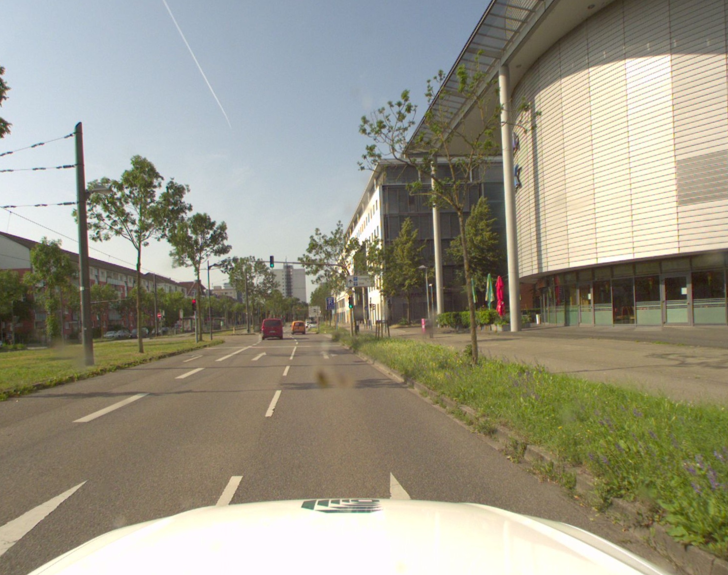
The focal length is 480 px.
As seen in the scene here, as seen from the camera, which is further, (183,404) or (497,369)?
(497,369)

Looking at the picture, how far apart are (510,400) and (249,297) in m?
67.6

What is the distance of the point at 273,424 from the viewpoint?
7045 millimetres

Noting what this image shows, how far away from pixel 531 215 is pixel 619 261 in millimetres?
7463

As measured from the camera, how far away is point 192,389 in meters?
11.0

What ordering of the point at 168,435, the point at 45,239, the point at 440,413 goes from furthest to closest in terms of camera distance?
the point at 45,239, the point at 440,413, the point at 168,435

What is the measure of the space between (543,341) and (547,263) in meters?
8.57

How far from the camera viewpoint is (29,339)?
226 feet

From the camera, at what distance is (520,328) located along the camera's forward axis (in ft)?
96.0

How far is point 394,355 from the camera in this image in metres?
16.0

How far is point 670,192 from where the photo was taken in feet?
74.9

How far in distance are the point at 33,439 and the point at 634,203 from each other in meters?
25.6

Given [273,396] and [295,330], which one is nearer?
[273,396]

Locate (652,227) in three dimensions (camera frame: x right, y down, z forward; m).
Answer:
(13.26, -2.66, 23.31)

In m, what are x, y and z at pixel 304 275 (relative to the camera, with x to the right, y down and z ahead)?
(-4.82, -0.86, 37.37)

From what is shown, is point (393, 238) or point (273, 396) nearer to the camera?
point (273, 396)

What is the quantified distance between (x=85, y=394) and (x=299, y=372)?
6000 millimetres

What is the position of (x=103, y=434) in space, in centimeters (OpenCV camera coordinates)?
(-373, 206, 644)

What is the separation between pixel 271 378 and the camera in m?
12.9

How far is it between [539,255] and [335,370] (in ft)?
64.5

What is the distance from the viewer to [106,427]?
689 cm

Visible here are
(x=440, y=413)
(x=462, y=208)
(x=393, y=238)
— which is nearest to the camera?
(x=440, y=413)

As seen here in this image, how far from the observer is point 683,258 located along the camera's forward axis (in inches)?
953
